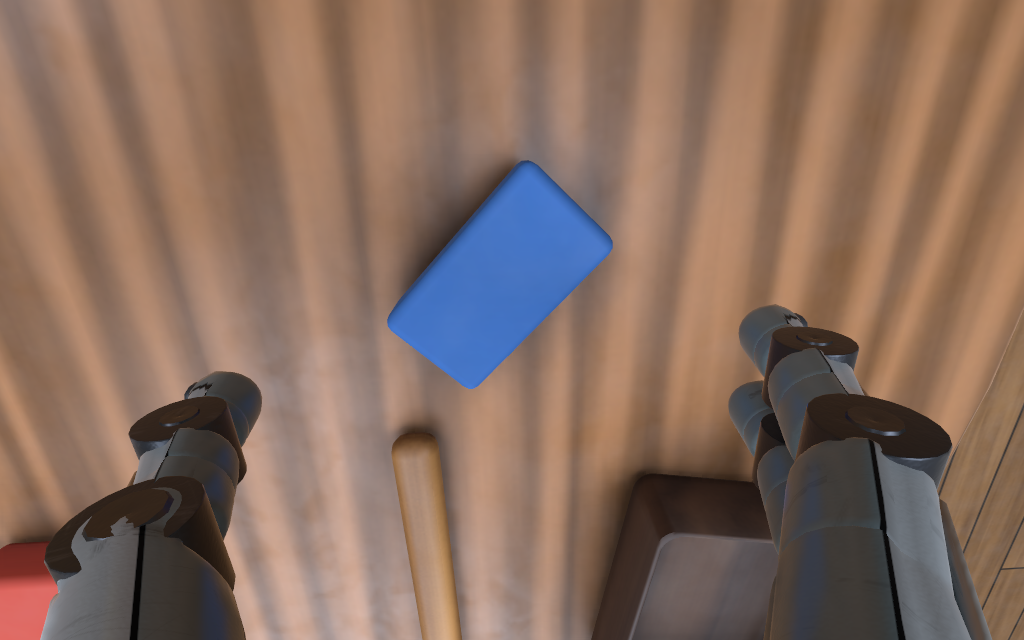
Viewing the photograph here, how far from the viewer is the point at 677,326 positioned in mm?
222

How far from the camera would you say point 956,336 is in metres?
0.228

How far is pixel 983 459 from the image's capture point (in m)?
1.223

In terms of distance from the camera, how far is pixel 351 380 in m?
0.227

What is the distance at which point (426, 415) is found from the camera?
0.772 feet

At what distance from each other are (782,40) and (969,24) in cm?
7.5

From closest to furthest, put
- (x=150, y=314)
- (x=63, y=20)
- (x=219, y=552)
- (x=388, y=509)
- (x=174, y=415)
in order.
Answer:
(x=219, y=552) → (x=174, y=415) → (x=63, y=20) → (x=150, y=314) → (x=388, y=509)

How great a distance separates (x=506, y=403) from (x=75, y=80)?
22.5cm

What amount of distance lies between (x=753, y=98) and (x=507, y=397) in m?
0.174

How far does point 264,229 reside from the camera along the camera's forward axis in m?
0.199

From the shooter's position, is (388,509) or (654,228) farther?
(388,509)

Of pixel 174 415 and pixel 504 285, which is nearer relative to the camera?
pixel 174 415

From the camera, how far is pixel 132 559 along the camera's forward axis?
0.204 feet

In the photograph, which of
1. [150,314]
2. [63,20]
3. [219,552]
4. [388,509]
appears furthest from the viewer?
[388,509]

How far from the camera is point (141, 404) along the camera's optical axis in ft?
0.748

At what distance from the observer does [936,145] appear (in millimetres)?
195

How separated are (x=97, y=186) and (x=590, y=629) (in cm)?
36.2

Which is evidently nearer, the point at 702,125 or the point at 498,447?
the point at 702,125

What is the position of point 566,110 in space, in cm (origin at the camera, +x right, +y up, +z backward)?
(2.3, 8.7, -18.6)

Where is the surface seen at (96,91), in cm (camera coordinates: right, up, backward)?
(-16.5, 9.1, -17.8)

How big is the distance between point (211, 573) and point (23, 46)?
22.9 cm

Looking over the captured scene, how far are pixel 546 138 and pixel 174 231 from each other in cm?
16.8

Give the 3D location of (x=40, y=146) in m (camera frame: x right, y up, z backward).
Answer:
(-0.194, 0.071, -0.185)
